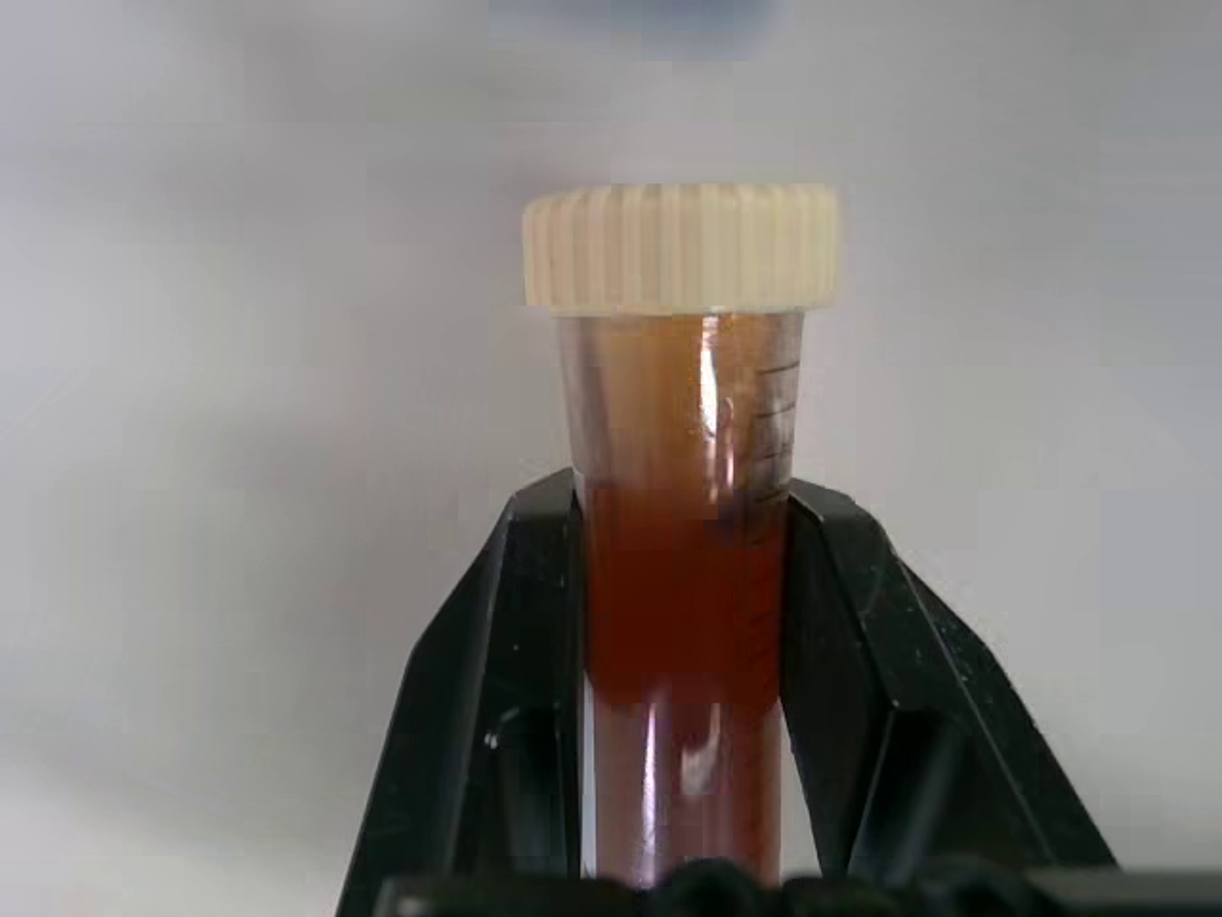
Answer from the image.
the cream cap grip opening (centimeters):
1.1
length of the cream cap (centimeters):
3.3
